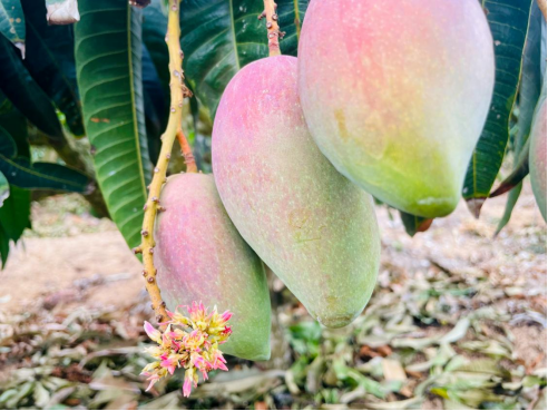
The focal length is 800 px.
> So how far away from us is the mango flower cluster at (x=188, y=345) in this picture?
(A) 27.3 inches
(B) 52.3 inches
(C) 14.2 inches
(C)
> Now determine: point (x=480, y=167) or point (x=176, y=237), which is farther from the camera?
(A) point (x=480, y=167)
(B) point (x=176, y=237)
(A)
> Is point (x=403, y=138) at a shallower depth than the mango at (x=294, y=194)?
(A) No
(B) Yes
(B)
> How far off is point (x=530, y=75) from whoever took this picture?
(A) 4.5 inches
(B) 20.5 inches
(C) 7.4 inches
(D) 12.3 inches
(B)
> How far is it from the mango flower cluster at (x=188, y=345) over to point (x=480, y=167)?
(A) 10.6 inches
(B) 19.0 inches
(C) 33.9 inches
(A)
